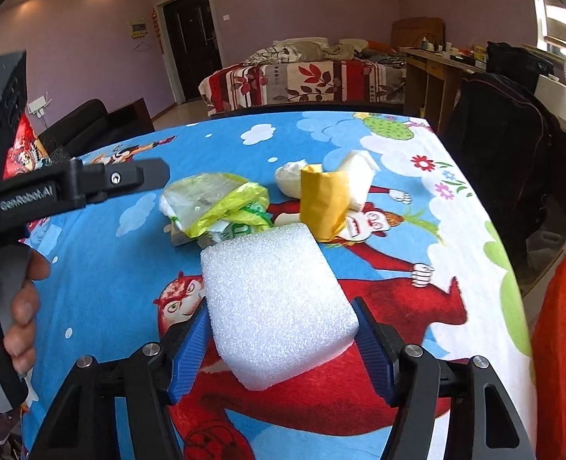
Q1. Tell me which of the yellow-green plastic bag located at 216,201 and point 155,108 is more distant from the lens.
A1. point 155,108

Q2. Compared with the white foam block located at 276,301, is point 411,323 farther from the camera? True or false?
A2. true

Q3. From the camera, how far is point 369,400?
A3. about 11.1 cm

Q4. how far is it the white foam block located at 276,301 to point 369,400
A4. about 8.8 cm

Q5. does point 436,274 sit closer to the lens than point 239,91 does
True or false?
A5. true

